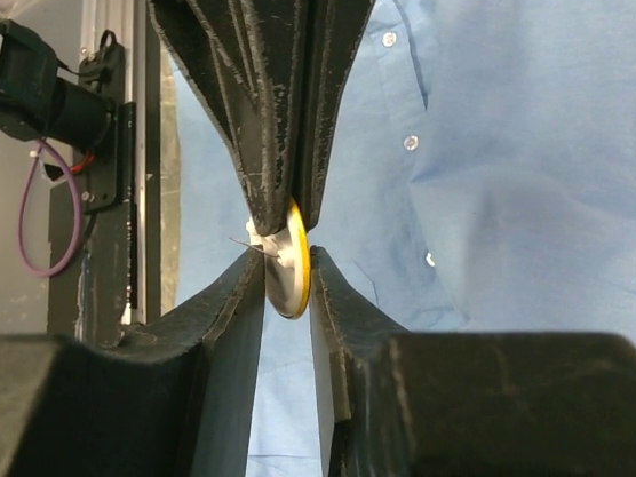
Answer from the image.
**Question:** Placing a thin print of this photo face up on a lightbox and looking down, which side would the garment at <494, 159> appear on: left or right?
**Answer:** Right

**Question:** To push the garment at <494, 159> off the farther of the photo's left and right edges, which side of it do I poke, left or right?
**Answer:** Right

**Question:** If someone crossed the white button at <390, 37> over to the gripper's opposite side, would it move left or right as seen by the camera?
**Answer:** Left

